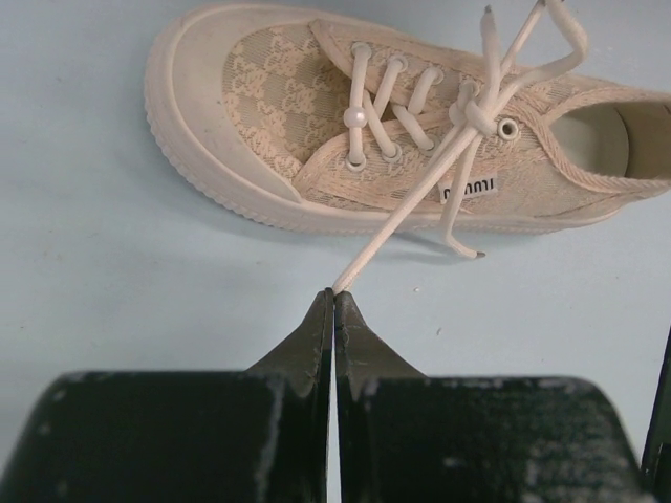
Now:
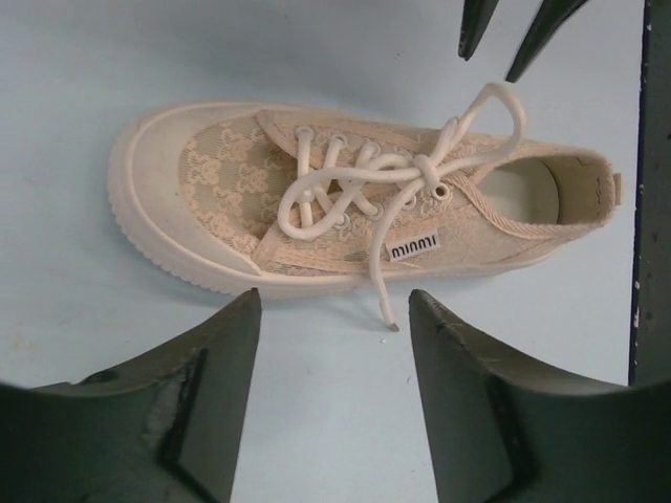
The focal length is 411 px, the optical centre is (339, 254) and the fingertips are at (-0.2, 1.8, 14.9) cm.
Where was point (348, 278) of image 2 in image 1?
[391, 216]
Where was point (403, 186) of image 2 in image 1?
[467, 119]
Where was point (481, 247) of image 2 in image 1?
[541, 197]
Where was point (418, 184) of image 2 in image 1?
[485, 119]
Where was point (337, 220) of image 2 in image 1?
[388, 151]
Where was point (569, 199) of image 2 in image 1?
[642, 154]
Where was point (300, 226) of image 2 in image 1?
[347, 153]
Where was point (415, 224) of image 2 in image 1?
[474, 164]
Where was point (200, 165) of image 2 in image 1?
[246, 73]
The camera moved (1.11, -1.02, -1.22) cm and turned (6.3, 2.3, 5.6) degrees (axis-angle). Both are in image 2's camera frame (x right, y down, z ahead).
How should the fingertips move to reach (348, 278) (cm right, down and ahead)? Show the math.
Same point in image 1: (391, 216)
Lens distortion: small
With the camera's turn undone = (391, 216) rotated by (-6.3, -2.3, -5.6) degrees = (372, 257)
Parallax in x = 372 - 348 = 24 px
Pixels from centre = 372 - 339 = 33 px
Depth = (focal length * move right - pixels from centre * move ahead) / parallax = (411 * 1.11 - 33 * (-1.22)) / 24 = (456.21 - (-40.26)) / 24 = 496.47 / 24 = 20.7 cm
Right of the camera = (x - centre x) * depth / focal length = (348 - 339) * 20.7 / 411 = 0.5 cm
Down from the camera = (y - centre y) * depth / focal length = (278 - 254) * 20.7 / 411 = 1.2 cm
From the fingertips = (right, down, depth) - fingertips = (0.5, 1.2, 20.7) - (-0.2, 1.8, 14.9) = (0.7, -0.6, 5.8) cm
Would closing now pinch that exact spot? no
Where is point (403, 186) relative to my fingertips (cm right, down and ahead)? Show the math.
Same point in image 1: (467, 119)
Lens distortion: small
With the camera's turn undone = (467, 119) rotated by (-6.3, -2.3, -5.6) degrees = (435, 158)
Parallax in x = 435 - 403 = 32 px
Pixels from centre = 435 - 339 = 96 px
Depth = (focal length * move right - pixels from centre * move ahead) / parallax = (411 * 1.11 - 96 * (-1.22)) / 32 = (456.21 - (-117.12)) / 32 = 573.33 / 32 = 17.9 cm
Right of the camera = (x - centre x) * depth / focal length = (403 - 339) * 17.9 / 411 = 2.8 cm
Down from the camera = (y - centre y) * depth / focal length = (186 - 254) * 17.9 / 411 = -3.0 cm
From the fingertips = (right, down, depth) - fingertips = (2.8, -3.0, 17.9) - (-0.2, 1.8, 14.9) = (3.0, -4.8, 3.0) cm
Would closing now pinch that exact spot? no
